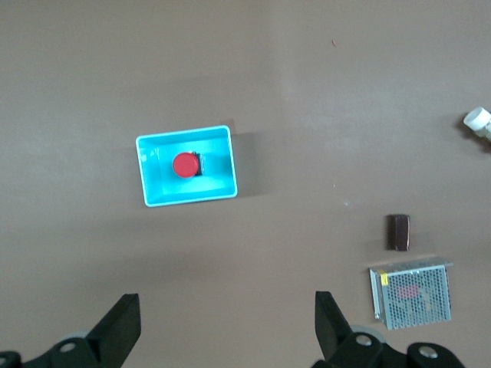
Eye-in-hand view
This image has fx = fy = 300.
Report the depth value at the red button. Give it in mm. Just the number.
443
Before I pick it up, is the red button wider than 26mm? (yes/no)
yes
